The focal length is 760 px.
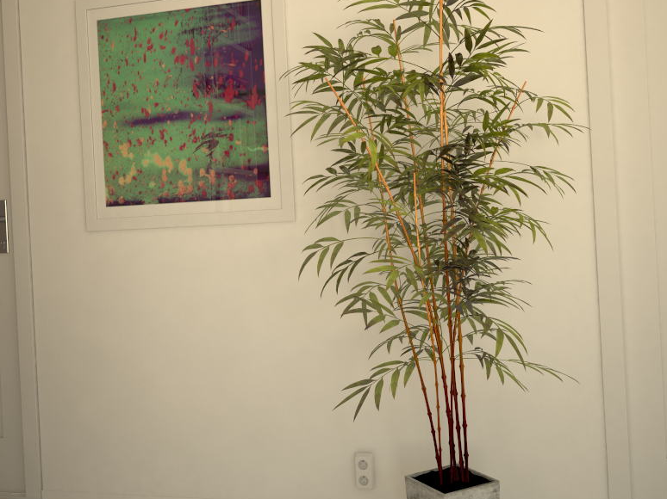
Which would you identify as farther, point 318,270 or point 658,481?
point 658,481

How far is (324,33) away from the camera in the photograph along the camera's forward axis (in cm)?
261

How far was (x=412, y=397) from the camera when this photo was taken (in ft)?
8.54

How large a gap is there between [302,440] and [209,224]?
2.73ft

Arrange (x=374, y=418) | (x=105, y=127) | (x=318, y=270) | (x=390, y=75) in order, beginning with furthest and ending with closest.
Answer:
(x=105, y=127), (x=374, y=418), (x=390, y=75), (x=318, y=270)

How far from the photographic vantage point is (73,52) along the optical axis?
2.85 meters

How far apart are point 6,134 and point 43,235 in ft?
1.43

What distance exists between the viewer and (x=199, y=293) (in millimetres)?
2777

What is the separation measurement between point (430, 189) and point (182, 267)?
3.64 feet

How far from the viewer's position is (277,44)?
2637mm

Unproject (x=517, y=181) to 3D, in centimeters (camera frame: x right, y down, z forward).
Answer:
(60, -22, 248)

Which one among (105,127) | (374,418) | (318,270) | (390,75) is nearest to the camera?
(318,270)

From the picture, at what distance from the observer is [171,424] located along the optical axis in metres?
2.83

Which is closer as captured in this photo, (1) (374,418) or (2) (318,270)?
(2) (318,270)

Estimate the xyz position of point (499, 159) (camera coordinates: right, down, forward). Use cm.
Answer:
(54, -29, 249)

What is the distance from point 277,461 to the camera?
8.98ft

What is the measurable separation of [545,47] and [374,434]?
4.60 feet

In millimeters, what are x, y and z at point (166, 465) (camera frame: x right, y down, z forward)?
(-615, 794, 2844)

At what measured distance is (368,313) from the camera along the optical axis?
2625mm

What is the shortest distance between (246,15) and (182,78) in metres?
0.33

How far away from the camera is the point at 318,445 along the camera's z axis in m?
2.69

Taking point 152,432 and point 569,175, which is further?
point 152,432

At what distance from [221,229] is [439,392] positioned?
37.4 inches
